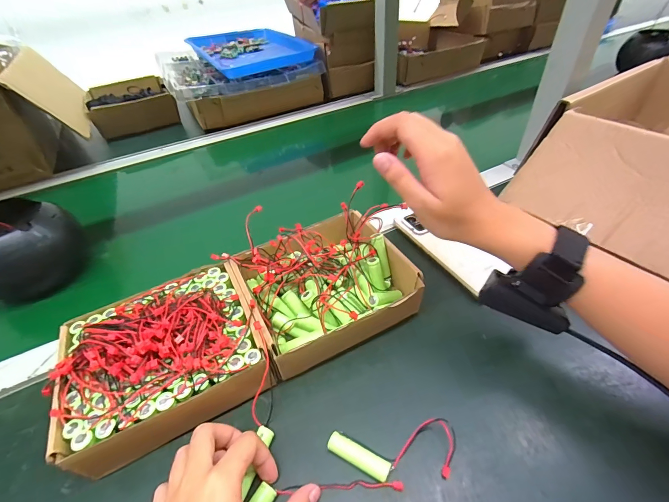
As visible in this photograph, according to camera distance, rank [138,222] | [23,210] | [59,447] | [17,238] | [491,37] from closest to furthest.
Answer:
[59,447]
[17,238]
[23,210]
[138,222]
[491,37]

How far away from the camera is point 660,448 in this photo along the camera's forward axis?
25.9 cm

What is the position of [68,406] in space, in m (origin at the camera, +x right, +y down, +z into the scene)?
(-0.209, 0.122, 0.260)

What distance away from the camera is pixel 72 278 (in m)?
0.459

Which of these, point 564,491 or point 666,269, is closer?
point 564,491

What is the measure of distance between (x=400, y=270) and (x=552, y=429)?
0.185 meters

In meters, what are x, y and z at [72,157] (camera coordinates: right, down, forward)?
(-0.630, -0.225, 0.796)

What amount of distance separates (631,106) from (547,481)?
63.7 centimetres

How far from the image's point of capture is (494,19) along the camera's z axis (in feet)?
3.197

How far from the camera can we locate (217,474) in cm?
21.0

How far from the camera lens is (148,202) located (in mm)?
739

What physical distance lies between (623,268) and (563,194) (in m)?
0.173

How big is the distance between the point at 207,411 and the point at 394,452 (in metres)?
0.154

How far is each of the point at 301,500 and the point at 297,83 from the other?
2.589 ft

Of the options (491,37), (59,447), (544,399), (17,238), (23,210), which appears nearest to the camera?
(59,447)

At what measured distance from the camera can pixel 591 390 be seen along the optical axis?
294mm

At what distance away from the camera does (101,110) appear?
711 mm

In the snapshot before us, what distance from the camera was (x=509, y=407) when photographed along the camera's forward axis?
28.7cm

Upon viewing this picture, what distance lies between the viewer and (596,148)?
15.03 inches

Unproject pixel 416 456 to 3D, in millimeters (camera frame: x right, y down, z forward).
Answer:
(65, 163, 263)

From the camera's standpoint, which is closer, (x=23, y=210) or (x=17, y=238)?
(x=17, y=238)

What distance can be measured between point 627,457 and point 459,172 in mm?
256
